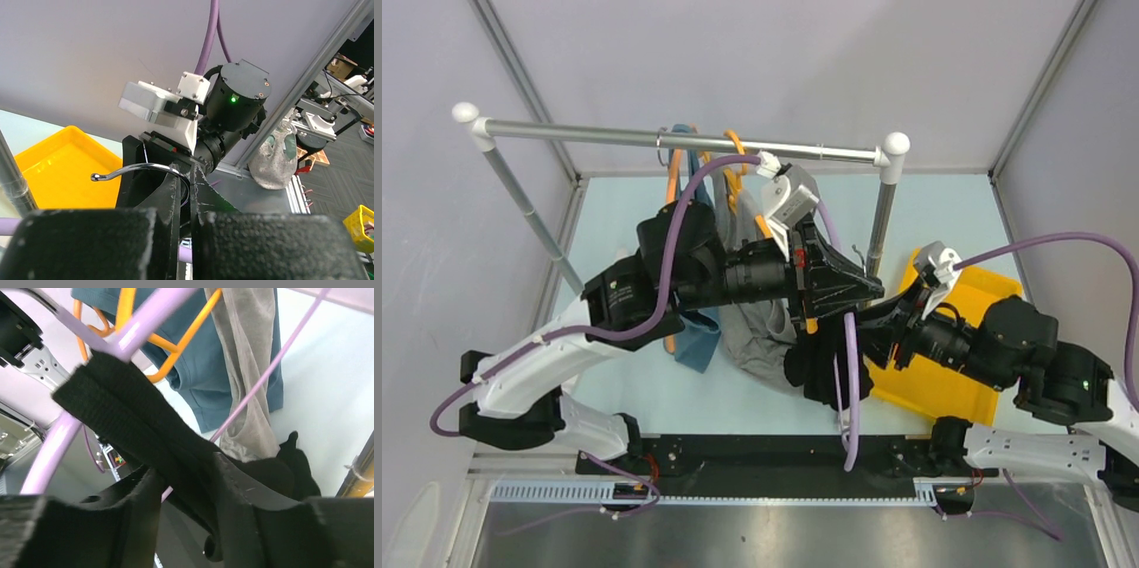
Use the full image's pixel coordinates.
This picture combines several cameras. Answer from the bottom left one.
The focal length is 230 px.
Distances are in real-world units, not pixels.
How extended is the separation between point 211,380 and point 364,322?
52.8 cm

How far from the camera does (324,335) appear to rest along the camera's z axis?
0.632 m

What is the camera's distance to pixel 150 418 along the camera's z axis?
106mm

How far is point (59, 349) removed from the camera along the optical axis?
0.708m

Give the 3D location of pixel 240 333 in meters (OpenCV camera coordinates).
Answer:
(0.054, -0.102, 0.242)

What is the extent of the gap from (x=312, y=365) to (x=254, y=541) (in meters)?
0.647

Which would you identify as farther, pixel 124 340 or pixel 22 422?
pixel 22 422

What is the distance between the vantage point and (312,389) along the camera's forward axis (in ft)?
1.831

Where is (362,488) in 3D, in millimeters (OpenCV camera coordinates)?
(174, 59, 227)

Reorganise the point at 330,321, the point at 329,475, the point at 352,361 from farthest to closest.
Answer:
the point at 330,321, the point at 352,361, the point at 329,475

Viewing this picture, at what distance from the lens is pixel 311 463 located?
0.475 meters

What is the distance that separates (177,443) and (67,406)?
5.4cm

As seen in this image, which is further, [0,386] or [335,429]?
[0,386]

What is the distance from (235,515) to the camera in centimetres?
7.5

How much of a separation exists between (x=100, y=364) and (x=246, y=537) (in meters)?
0.078

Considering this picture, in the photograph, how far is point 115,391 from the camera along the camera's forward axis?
0.306 ft

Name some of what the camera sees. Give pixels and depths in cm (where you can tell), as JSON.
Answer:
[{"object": "purple hanger", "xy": [140, 329]}, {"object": "black strap", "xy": [129, 410], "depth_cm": 9.8}]

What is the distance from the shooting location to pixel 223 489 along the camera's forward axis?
9.7 centimetres
